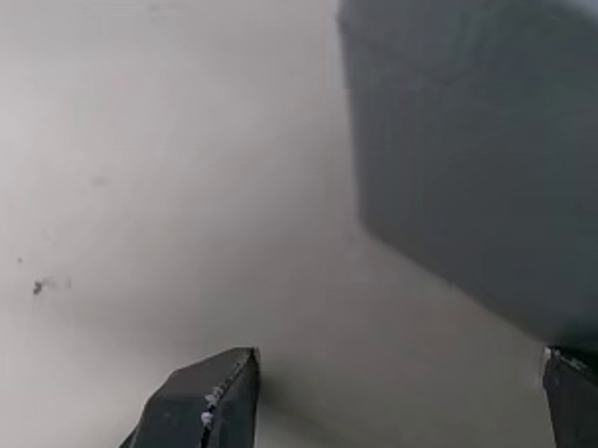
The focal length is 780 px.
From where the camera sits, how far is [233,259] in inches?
4.29

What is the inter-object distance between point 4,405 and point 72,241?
2.5 centimetres

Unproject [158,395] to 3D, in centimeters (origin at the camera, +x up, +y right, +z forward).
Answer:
(-1.7, -1.4, 7.6)

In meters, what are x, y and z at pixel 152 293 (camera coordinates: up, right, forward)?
(-0.010, -0.020, 0.108)

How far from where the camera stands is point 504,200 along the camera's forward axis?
0.077m

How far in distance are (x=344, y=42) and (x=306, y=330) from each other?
4.2cm

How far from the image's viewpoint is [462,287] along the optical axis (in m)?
0.101

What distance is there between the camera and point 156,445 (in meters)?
0.069

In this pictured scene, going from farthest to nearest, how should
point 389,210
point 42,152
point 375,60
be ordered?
point 42,152 → point 389,210 → point 375,60

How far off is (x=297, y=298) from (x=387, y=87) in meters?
0.039

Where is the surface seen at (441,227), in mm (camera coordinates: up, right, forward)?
(-1, 17, 91)

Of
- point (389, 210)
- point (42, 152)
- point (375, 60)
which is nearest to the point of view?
point (375, 60)

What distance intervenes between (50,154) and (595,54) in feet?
0.286

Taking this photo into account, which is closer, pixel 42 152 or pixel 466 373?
pixel 466 373

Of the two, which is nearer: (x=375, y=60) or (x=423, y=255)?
(x=375, y=60)

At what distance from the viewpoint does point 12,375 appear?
10.4cm

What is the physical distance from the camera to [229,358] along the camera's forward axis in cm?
8.8

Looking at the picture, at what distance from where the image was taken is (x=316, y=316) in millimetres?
104

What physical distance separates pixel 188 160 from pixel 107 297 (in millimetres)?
24

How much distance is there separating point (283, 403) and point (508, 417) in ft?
0.093

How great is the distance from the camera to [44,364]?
0.105 meters

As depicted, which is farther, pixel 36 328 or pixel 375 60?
pixel 36 328

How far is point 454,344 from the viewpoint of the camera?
10.0cm
